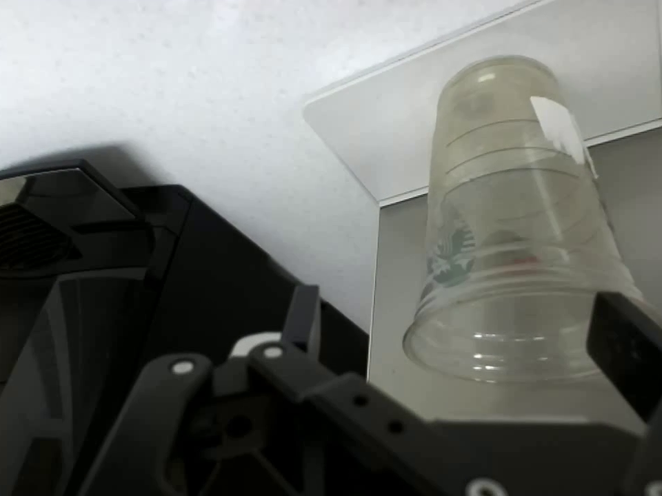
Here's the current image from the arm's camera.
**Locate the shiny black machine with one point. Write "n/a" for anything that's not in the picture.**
(215, 283)

